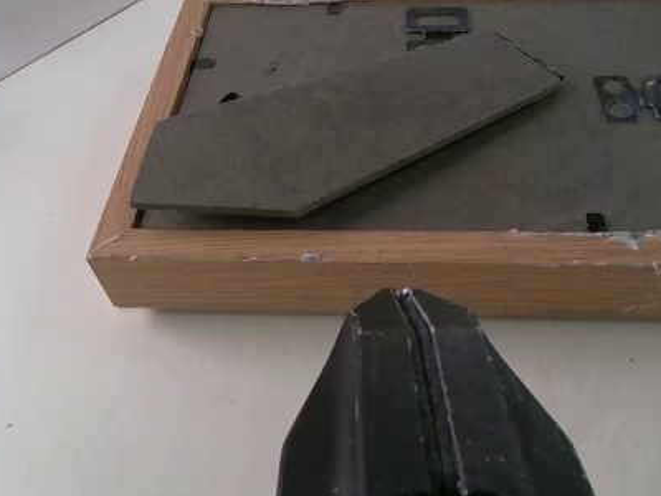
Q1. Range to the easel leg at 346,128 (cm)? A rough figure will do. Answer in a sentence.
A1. The easel leg at 346,128 has a depth from the camera of 18 centimeters.

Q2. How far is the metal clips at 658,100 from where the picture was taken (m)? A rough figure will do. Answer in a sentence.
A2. The camera is separated from the metal clips at 658,100 by 0.20 meters.

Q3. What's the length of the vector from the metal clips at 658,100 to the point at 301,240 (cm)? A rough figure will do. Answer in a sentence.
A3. The Euclidean distance from the metal clips at 658,100 to the point at 301,240 measures 12 centimeters.

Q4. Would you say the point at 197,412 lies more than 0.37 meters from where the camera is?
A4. No

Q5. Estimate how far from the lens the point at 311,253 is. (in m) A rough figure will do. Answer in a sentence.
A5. The point at 311,253 is at a depth of 0.16 meters.

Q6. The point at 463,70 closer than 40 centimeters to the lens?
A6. Yes

